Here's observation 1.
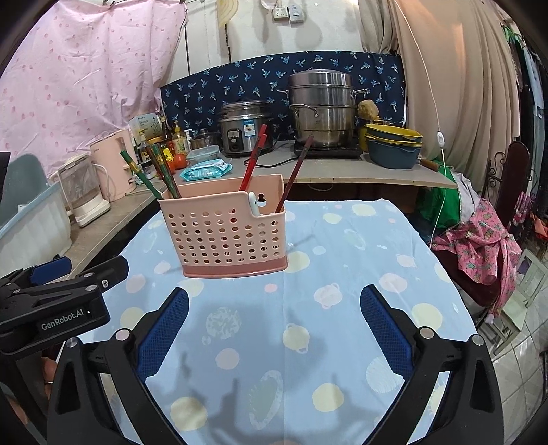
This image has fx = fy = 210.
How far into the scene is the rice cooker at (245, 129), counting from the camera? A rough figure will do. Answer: approximately 850 millimeters
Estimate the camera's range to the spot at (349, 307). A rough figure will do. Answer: approximately 270 millimeters
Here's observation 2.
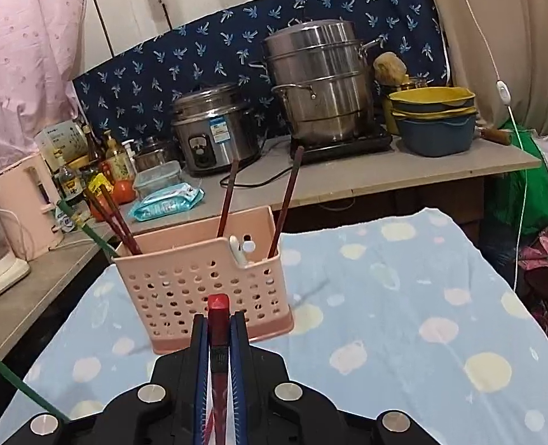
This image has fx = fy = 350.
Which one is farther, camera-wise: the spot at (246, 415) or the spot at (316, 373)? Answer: the spot at (316, 373)
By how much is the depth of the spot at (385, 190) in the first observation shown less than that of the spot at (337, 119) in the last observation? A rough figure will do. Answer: 162 millimeters
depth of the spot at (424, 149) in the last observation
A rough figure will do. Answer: approximately 800 millimeters
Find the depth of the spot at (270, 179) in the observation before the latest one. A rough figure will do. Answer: approximately 329 millimeters
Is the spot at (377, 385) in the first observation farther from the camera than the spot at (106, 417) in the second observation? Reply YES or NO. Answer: YES
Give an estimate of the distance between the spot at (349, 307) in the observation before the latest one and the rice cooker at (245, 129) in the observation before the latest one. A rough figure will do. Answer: approximately 835 millimeters
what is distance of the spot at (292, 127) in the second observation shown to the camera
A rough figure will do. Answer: approximately 957 millimeters
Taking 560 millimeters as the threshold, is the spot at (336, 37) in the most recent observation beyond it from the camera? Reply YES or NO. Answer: YES
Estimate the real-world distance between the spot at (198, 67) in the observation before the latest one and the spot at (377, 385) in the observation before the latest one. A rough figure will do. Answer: approximately 1584 millimeters
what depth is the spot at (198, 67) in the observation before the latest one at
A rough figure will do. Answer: approximately 994 millimeters
